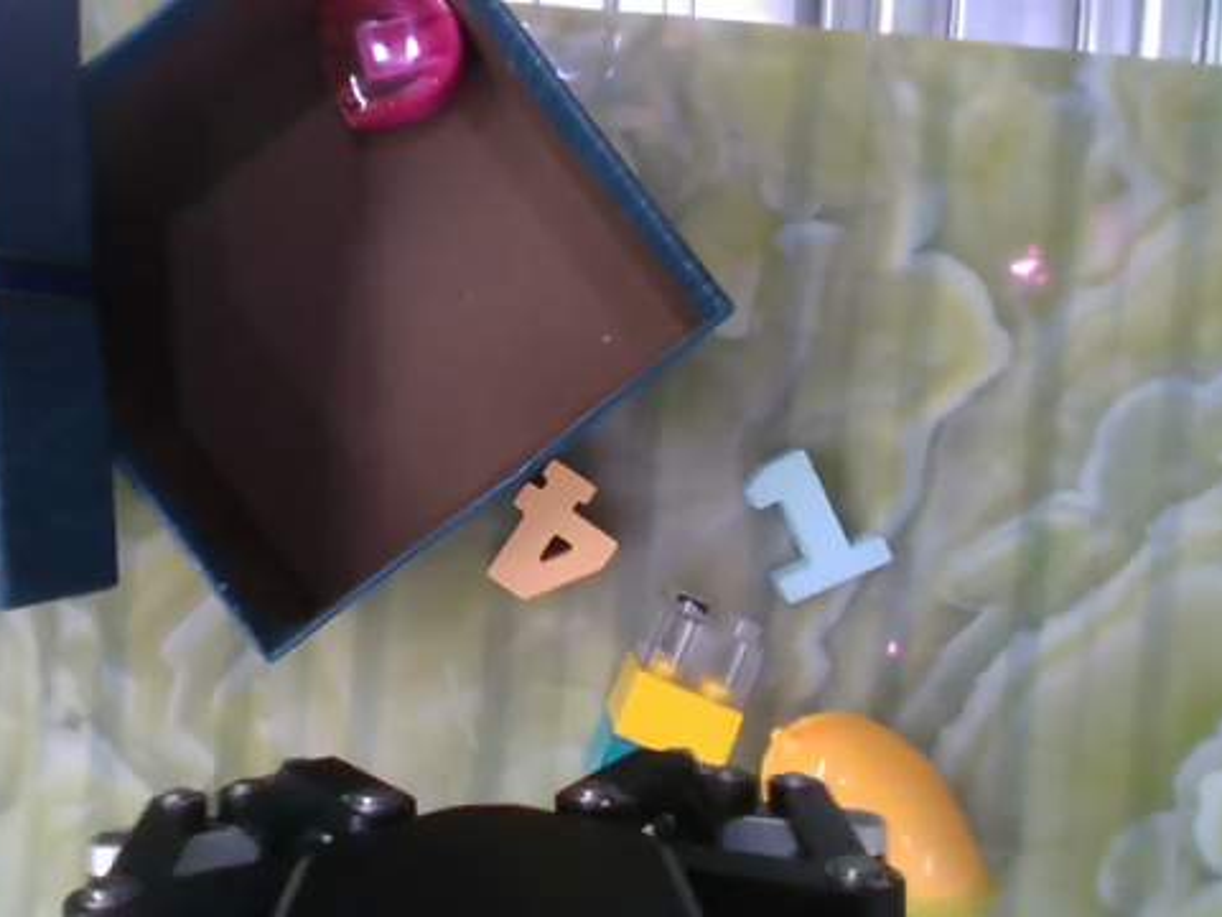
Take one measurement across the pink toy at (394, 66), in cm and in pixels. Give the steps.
Physical size ≈ 4.0 cm
Edges: (327, 66), (462, 66)
Size in the image = 462 - 327 = 135 px
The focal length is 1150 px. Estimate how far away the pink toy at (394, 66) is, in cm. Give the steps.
Distance from the camera = focal length · physical size / size in the image = 1150 · 4.0 / 135 = 34.1 cm
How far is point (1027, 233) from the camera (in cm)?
34.5
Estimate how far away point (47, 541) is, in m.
0.266
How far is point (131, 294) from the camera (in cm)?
35.1
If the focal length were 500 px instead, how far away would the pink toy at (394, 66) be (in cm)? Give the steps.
Distance from the camera = focal length · physical size / size in the image = 500 · 4.0 / 135 = 14.8 cm
